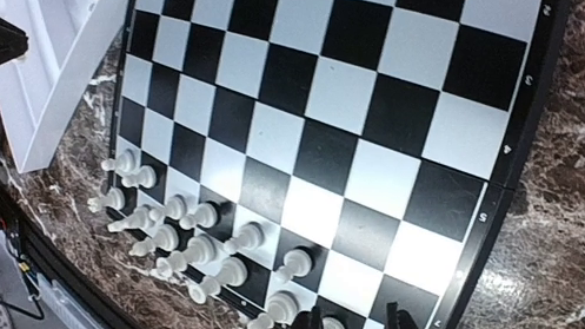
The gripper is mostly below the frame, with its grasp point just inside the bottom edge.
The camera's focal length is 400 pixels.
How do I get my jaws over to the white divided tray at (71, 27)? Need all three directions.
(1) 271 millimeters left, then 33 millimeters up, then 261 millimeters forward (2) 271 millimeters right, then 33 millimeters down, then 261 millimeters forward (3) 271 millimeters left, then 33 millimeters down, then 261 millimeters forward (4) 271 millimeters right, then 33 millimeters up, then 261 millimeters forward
1
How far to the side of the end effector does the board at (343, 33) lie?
5 millimeters left.
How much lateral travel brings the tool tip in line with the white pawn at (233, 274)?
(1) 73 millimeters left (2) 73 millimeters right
1
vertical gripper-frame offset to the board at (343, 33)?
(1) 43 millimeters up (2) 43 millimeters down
1
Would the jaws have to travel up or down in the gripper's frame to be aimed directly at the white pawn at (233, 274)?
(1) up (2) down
2
